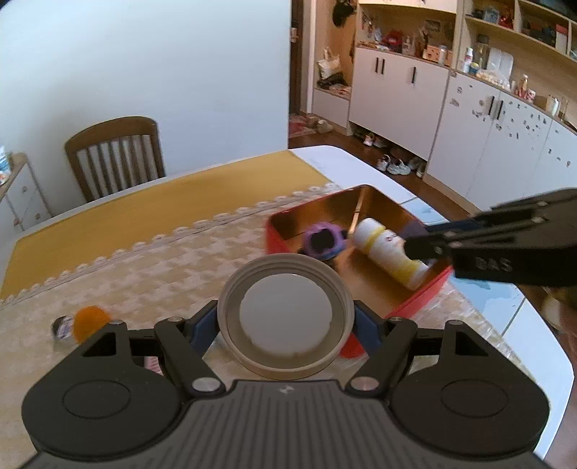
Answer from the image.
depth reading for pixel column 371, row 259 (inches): 14
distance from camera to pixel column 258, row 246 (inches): 15
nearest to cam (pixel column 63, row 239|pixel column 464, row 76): pixel column 63, row 239
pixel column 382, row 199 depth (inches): 15
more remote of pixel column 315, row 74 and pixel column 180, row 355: pixel column 315, row 74
